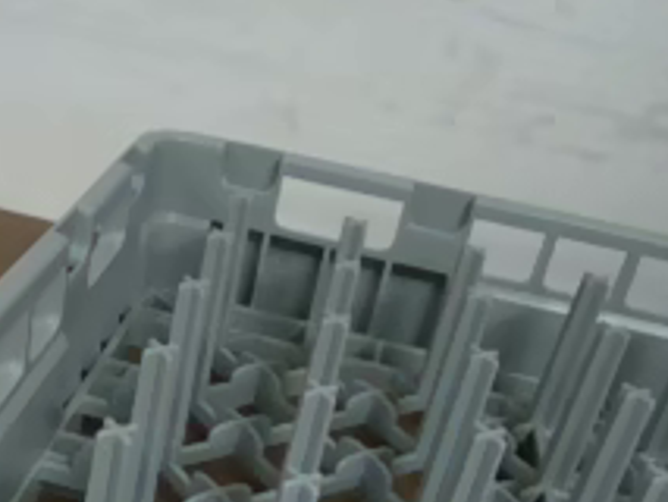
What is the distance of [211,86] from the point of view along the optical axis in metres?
0.60

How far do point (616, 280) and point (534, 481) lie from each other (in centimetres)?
14.1

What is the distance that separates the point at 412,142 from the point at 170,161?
0.534ft

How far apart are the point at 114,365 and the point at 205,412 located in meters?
0.05

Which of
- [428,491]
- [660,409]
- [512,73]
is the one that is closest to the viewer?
[428,491]

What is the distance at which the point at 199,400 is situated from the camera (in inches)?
17.50

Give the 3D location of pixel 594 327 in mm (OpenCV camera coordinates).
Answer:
(126, 39, 534)

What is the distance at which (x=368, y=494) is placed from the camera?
416mm

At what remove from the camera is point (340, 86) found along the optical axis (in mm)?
599

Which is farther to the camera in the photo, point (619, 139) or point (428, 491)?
point (619, 139)

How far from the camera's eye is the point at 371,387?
49.7cm

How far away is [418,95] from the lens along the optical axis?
1.959 ft

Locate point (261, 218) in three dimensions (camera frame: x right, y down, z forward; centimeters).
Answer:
(-3.8, -1.6, 51.4)

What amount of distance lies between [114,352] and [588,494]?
21.4 cm

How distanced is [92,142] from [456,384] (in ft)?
0.89

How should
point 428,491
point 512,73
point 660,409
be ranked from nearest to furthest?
point 428,491 < point 660,409 < point 512,73

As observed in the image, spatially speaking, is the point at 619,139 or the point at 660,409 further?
the point at 619,139

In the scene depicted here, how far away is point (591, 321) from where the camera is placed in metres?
0.53

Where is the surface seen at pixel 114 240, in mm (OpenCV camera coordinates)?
(-103, -5, 470)

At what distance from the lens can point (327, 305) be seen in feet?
1.67

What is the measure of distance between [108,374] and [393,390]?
138 mm

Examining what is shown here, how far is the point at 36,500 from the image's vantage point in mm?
362

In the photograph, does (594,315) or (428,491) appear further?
(594,315)
